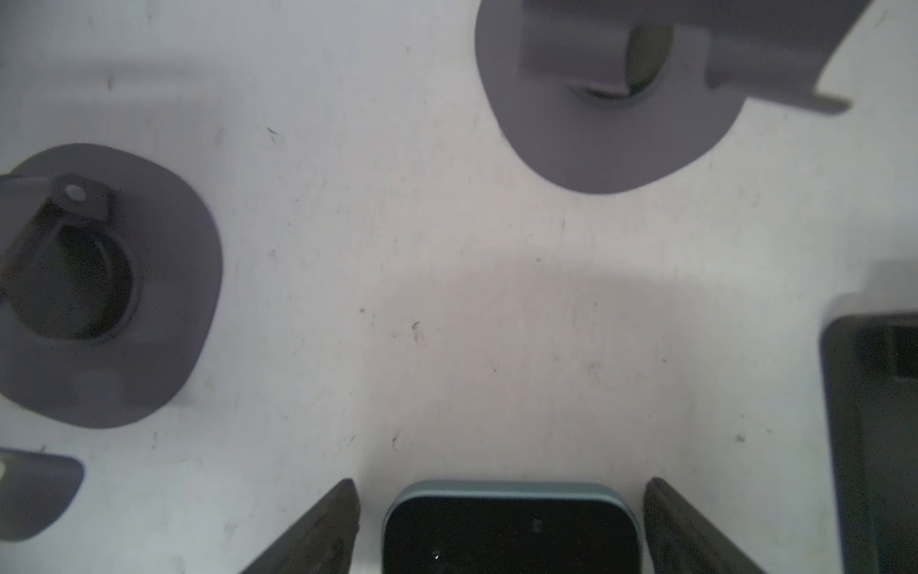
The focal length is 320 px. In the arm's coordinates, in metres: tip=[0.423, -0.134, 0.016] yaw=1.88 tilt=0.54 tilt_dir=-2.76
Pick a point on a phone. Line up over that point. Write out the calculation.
Phone: pixel (512, 537)
Going straight down, the gripper lands at: (489, 497)
Error right in the image ≈ 0.006 m
Error up in the image ≈ -0.009 m
Image right, in the arm's axes = (cos(yaw), sin(yaw)) = (cos(1.88), sin(1.88)) = (-0.304, 0.953)
Image up, in the arm's axes = (-sin(yaw), cos(yaw)) = (-0.953, -0.304)
Move = error right · image right + error up · image up = 0.006 · (-0.304, 0.953) + (-0.009) · (-0.953, -0.304) = (0.007, 0.008) m
Goal = tip + move = (0.423, -0.134) + (0.007, 0.008) = (0.430, -0.126) m
Distance to move = √(0.007² + 0.008²) = 0.011 m
Lined up to begin with (within 0.02 m)? 0.011 < 0.02, so yes
